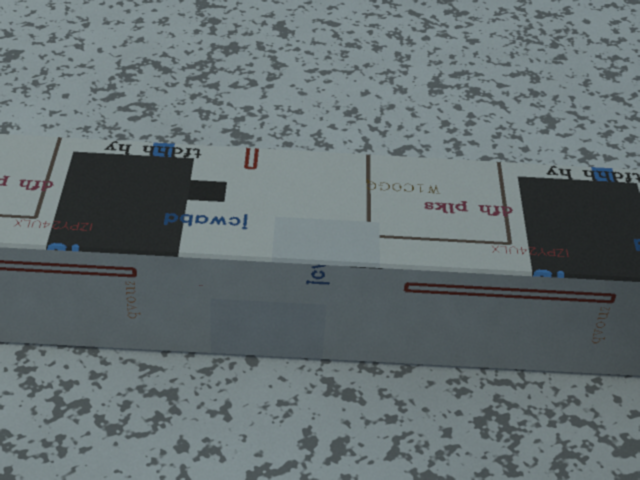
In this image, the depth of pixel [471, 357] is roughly 32.1 centimetres.
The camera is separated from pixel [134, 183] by 31.9 centimetres.
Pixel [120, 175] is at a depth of 32.2 centimetres.
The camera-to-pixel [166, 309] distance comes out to 31.2 centimetres.
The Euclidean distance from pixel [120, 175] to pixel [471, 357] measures 10.2 centimetres.
